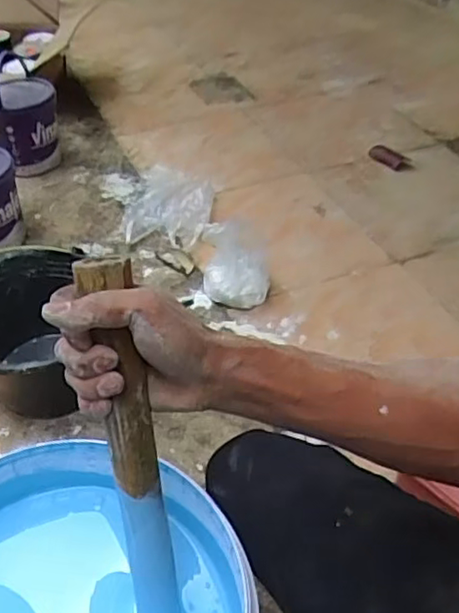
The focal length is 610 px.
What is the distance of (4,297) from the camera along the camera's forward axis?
42.34 inches

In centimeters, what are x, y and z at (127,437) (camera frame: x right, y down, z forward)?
(-7.0, 9.0, 40.7)

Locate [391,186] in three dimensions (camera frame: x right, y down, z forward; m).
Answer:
(0.398, -0.293, 1.624)

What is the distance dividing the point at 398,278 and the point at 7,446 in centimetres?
85.5

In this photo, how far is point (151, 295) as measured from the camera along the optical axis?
0.37 m

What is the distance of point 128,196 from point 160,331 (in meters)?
1.23

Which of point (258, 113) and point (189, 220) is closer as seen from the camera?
point (189, 220)

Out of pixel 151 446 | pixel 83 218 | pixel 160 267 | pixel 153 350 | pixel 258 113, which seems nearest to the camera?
pixel 153 350

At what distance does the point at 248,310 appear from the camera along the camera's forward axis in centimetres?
123.3

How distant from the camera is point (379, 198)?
5.141 ft

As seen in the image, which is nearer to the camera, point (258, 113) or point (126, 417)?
point (126, 417)

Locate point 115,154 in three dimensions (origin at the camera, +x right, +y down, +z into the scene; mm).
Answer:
(-323, -420, 1732)

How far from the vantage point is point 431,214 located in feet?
5.02

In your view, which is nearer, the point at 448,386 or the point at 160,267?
the point at 448,386

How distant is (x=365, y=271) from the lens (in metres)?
1.34

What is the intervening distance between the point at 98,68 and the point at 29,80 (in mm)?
747

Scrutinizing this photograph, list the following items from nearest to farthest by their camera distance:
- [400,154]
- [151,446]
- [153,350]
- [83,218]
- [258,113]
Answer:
[153,350] → [151,446] → [83,218] → [400,154] → [258,113]

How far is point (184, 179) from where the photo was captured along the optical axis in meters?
1.58

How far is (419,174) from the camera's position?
167.3 centimetres

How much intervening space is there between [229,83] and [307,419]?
74.67 inches

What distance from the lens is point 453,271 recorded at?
1.36 meters

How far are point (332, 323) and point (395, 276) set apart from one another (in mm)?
196

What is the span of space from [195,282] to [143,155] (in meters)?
0.59
